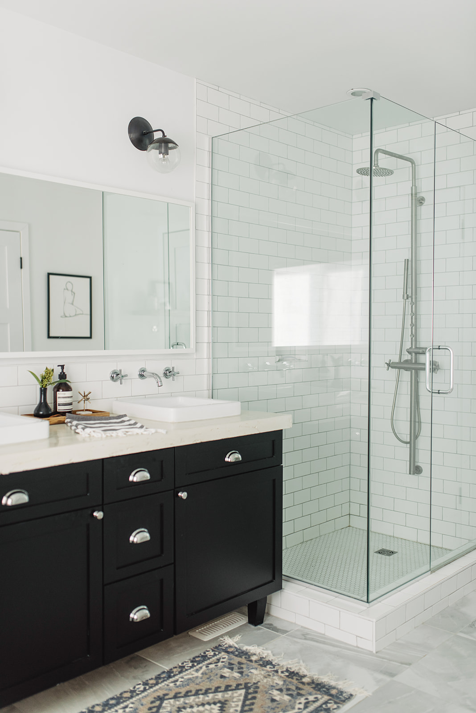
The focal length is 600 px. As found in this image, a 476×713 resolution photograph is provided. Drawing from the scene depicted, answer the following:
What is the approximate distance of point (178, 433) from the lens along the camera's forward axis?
2395 millimetres

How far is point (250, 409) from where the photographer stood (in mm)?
3256

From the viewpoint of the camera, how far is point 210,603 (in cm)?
256

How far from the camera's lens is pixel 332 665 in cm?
247

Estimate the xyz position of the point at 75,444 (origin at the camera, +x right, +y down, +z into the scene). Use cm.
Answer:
(-57, 30, 207)

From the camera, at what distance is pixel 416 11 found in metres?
2.61

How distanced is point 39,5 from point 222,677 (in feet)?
9.40

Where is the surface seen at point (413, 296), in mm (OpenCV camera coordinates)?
(861, -297, 2934)

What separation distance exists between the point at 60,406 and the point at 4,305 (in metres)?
0.49

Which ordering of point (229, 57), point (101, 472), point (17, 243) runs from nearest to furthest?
1. point (101, 472)
2. point (17, 243)
3. point (229, 57)

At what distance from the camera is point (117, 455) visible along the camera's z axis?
220 centimetres

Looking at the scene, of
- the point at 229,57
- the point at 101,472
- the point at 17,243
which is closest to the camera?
the point at 101,472

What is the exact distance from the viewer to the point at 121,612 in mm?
2225

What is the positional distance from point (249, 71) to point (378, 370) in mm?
1780

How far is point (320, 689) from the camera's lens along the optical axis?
7.54 feet

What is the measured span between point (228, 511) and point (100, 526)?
2.17 feet

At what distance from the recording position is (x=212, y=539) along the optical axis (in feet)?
8.42

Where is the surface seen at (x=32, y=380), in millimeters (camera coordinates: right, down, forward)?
(-906, 105, 2637)

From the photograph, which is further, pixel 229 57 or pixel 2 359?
pixel 229 57

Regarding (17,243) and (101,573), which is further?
(17,243)

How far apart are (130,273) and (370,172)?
4.07 feet

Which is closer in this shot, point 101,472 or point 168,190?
point 101,472

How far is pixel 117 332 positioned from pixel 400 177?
1540 mm
